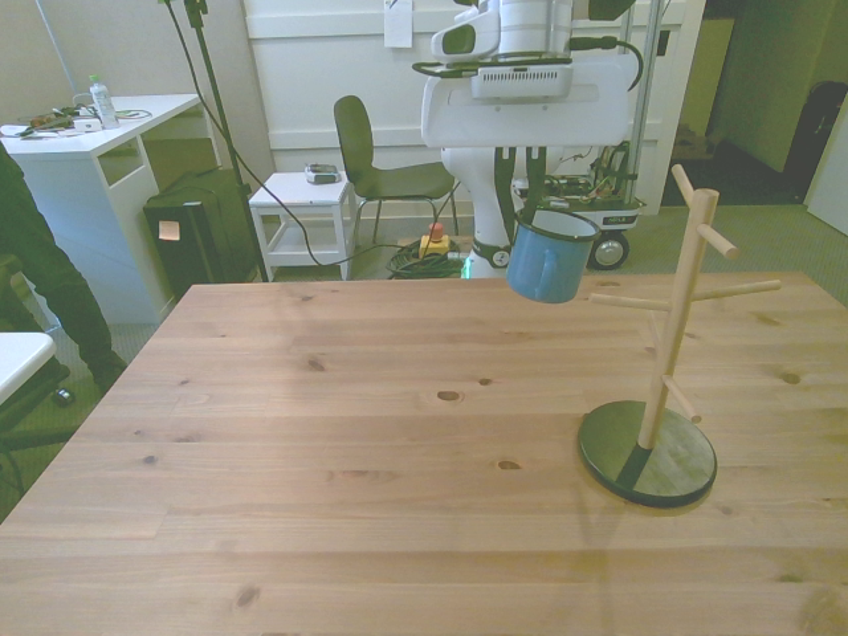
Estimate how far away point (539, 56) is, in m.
0.468
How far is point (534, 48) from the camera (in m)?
0.454
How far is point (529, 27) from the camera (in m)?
0.448
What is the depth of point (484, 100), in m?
0.499
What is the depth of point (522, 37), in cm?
45.1
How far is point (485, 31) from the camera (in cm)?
46.1
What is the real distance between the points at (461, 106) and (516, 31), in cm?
8.2
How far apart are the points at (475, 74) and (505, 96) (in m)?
0.035
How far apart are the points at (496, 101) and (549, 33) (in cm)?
7.3
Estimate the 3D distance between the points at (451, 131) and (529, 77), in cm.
8.8
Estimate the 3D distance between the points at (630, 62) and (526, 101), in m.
0.098
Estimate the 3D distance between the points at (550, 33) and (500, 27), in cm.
4.5
